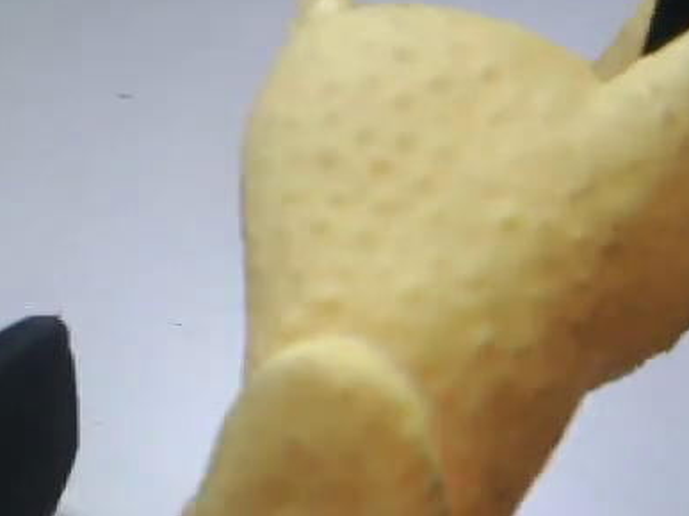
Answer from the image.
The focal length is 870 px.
closest to cam between the spot at pixel 41,241 and the chicken at 478,237? Return JSON.
Answer:
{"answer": "chicken at 478,237"}
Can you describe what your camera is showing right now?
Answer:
A yellow, bumpy toy that looks like a rubber chicken is seen close up against a plain pale surface, with dark gripper-like tips at the edges.
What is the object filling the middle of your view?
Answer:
It looks like a yellow rubber chicken with a bumpy surface.
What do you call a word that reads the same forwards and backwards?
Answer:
A palindrome
